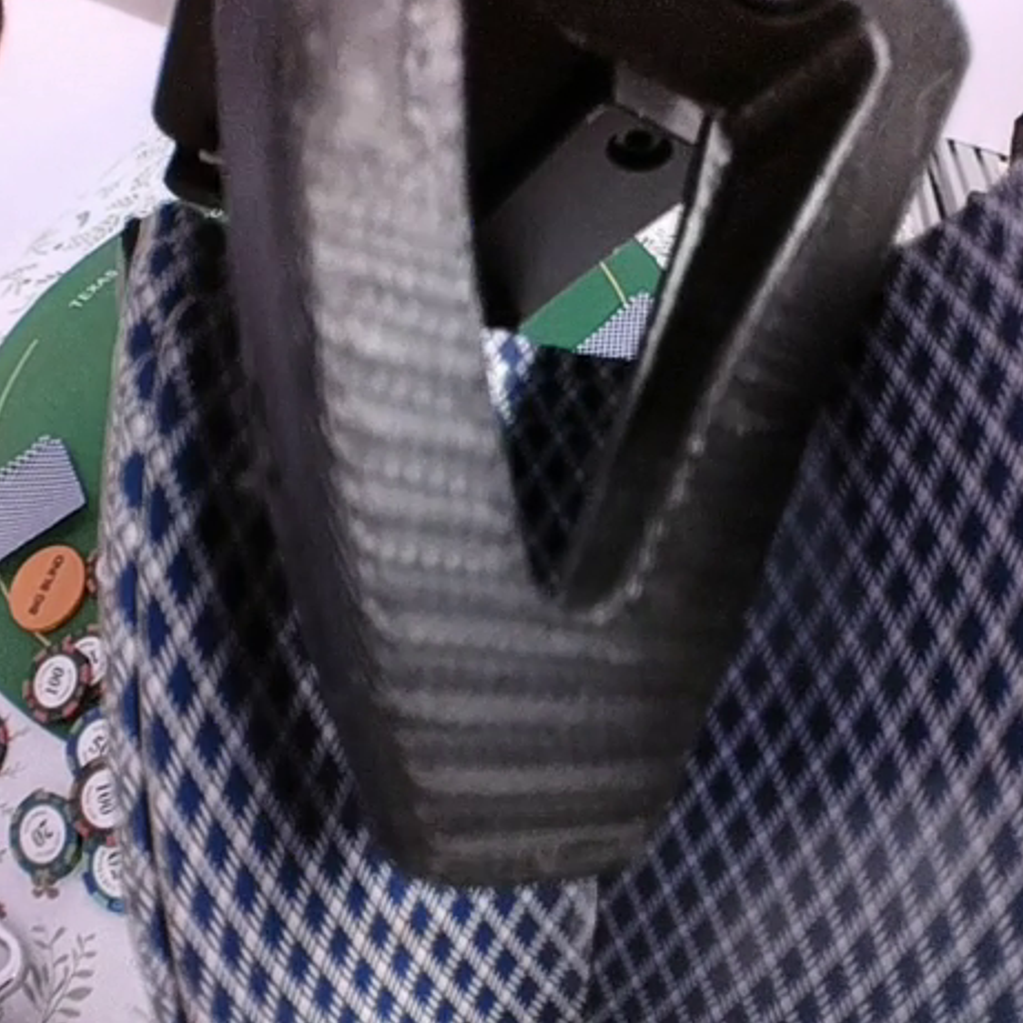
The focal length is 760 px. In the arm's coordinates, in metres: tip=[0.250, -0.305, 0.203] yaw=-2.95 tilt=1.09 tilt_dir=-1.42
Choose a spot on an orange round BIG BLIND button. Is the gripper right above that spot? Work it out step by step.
Orange round BIG BLIND button: at (52, 582)
Going straight down, the gripper lands at: (579, 933)
Error right in the picture ≈ -0.272 m
Error up in the picture ≈ 0.129 m
Picture right, in the arm's axes = (cos(yaw), sin(yaw)) = (cos(-2.95), sin(-2.95)) = (-0.982, -0.190)
Picture up, in the arm's axes = (-sin(yaw), cos(yaw)) = (0.190, -0.982)
Move = error right × picture right + error up × picture up = -0.272 × (-0.982, -0.190) + 0.129 × (0.190, -0.982) = (0.292, -0.075) m
New position = tip + move = (0.250, -0.305) + (0.292, -0.075) = (0.542, -0.380) m
Length of the move = √(0.292² + (-0.075)²) = 0.301 m
Lined up (within 0.02 m)? 0.301 ≥ 0.02, so no
